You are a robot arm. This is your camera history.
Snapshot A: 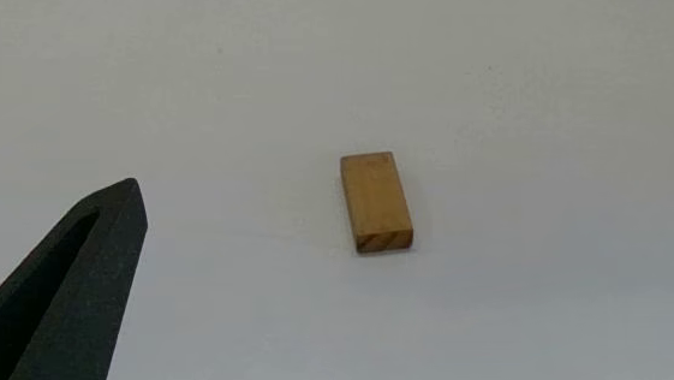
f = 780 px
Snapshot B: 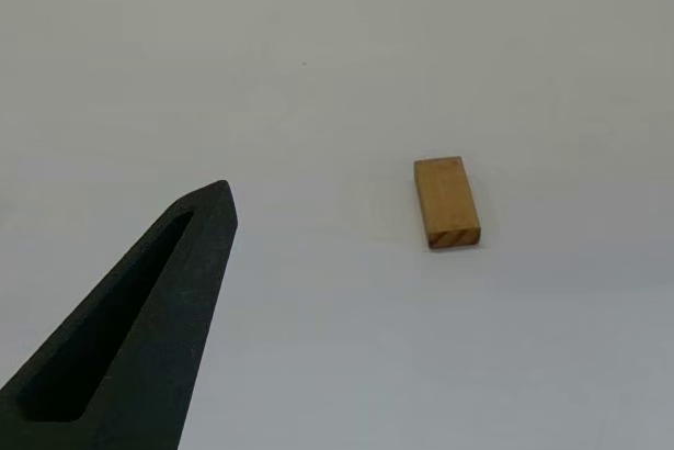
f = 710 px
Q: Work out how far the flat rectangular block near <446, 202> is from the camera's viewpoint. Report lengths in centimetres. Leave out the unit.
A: 39.9
